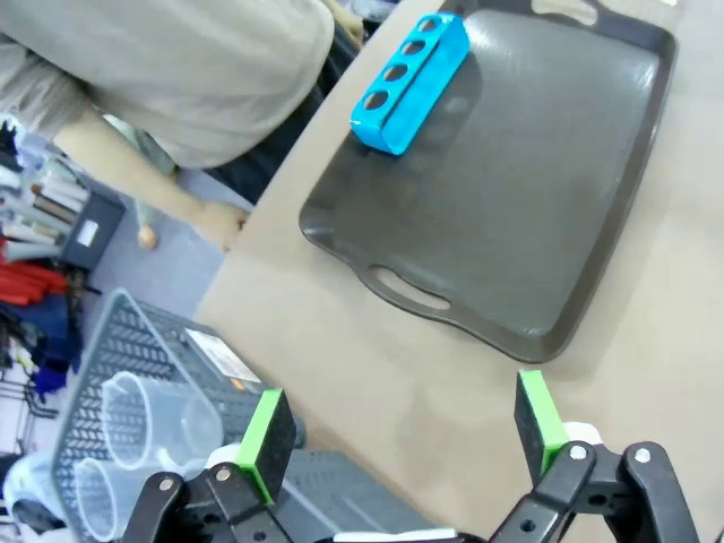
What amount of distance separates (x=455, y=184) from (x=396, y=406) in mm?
213

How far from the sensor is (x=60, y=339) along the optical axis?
2130mm

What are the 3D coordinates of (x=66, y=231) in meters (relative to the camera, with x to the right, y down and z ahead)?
(-1.934, -0.304, 2.149)

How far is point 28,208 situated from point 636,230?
9.181 ft

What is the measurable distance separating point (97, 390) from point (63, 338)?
2385 millimetres

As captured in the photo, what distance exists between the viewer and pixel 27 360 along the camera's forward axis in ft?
7.066

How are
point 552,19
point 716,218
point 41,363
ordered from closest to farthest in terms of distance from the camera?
point 716,218
point 552,19
point 41,363

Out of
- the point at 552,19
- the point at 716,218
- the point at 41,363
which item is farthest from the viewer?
the point at 41,363

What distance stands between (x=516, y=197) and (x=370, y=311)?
17.2 cm

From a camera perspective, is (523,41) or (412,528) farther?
(523,41)

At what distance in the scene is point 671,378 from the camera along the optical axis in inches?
10.09

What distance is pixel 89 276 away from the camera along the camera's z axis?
2405 mm

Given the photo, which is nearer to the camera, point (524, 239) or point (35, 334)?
point (524, 239)

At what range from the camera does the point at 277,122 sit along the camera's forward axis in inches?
22.32

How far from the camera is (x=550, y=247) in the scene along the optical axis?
326 mm

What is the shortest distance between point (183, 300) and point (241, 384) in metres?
1.674

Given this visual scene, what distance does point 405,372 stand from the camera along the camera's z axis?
14.02 inches

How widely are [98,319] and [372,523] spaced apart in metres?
2.584

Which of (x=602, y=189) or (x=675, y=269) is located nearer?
(x=675, y=269)

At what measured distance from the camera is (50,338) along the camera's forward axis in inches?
83.17

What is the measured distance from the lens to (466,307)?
34.4 cm

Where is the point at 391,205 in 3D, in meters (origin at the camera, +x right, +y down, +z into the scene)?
(0.026, -0.073, 0.404)

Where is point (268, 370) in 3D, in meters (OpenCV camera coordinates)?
(-0.103, 0.097, 0.420)
